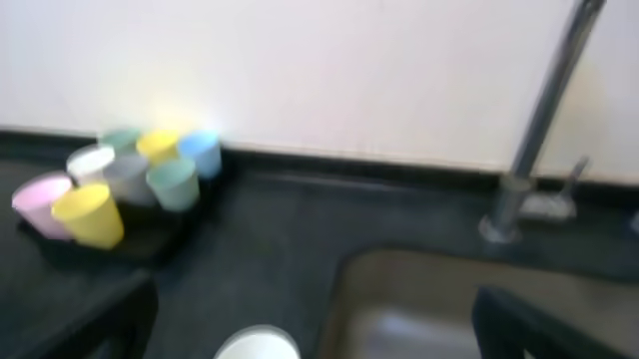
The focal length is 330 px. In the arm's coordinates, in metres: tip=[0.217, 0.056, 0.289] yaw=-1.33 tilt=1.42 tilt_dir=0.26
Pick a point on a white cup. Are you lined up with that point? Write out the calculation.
White cup: pixel (258, 343)
Where the gripper would land, going straight down: below the picture
Error right in the picture ≈ -0.074 m
Error up in the picture ≈ 0.084 m
Picture right, in the arm's axes = (cos(yaw), sin(yaw)) = (cos(-1.33), sin(-1.33)) = (0.238, -0.971)
Picture up, in the arm's axes = (-sin(yaw), cos(yaw)) = (0.971, 0.238)
Move = error right * picture right + error up * picture up = -0.074 * (0.238, -0.971) + 0.084 * (0.971, 0.238) = (0.064, 0.092) m
Goal = tip + move = (0.217, 0.056) + (0.064, 0.092) = (0.281, 0.148) m
Length of the move = sqrt(0.064^2 + 0.092^2) = 0.112 m
Lined up (within 0.02 m)? 0.112 >= 0.02, so no
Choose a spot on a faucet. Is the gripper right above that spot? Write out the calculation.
Faucet: pixel (544, 119)
Where the gripper would land, going straight down: below the picture
Error right in the picture ≈ 0.251 m
Error up in the picture ≈ 0.291 m
Picture right, in the arm's axes = (cos(yaw), sin(yaw)) = (cos(-1.33), sin(-1.33)) = (0.238, -0.971)
Picture up, in the arm's axes = (-sin(yaw), cos(yaw)) = (0.971, 0.238)
Move = error right * picture right + error up * picture up = 0.251 * (0.238, -0.971) + 0.291 * (0.971, 0.238) = (0.342, -0.174) m
Goal = tip + move = (0.217, 0.056) + (0.342, -0.174) = (0.559, -0.118) m
Length of the move = sqrt(0.342^2 + (-0.174)^2) = 0.384 m
Lined up (within 0.02 m)? 0.384 >= 0.02, so no
